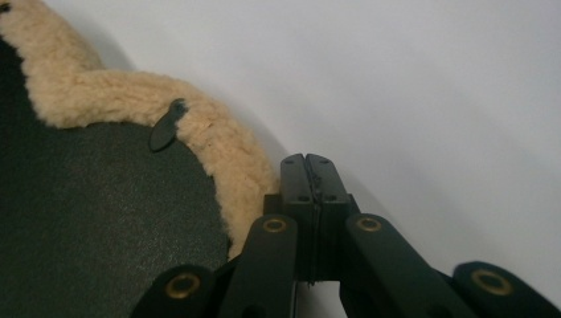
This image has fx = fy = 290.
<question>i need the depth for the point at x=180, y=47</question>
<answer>14.3cm.</answer>
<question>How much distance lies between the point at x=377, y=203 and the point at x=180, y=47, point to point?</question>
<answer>11.9cm.</answer>
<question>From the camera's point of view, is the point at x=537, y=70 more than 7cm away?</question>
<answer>Yes.</answer>
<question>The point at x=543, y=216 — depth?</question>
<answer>11.9cm.</answer>
